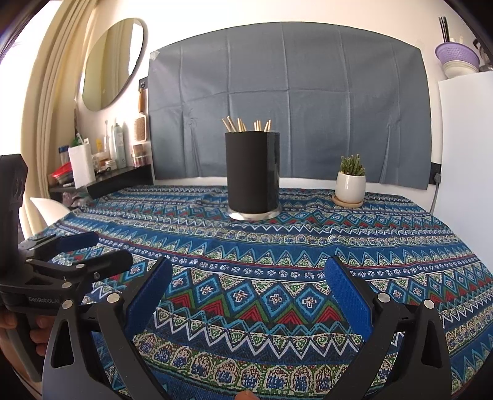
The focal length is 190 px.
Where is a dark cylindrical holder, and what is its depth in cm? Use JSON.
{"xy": [252, 152], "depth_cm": 32.2}
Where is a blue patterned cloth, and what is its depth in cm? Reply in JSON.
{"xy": [249, 313], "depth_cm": 15.9}
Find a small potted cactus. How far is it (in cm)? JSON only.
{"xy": [351, 181], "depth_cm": 38.1}
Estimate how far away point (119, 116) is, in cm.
71.9
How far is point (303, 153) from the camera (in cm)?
60.0
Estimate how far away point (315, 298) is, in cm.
16.9
